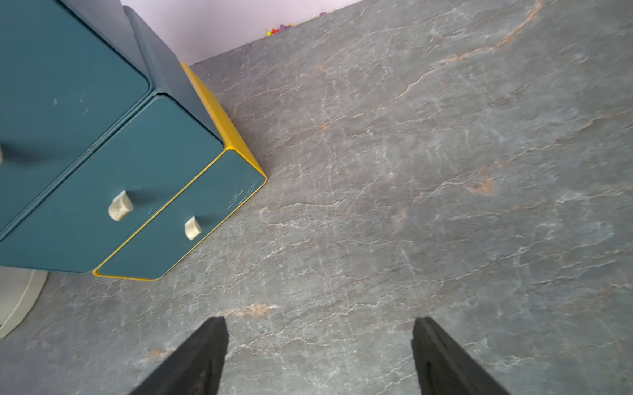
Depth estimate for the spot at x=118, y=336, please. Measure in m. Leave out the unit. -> 0.300
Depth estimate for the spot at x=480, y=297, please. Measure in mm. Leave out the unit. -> 190
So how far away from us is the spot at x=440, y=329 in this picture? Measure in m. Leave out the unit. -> 0.086
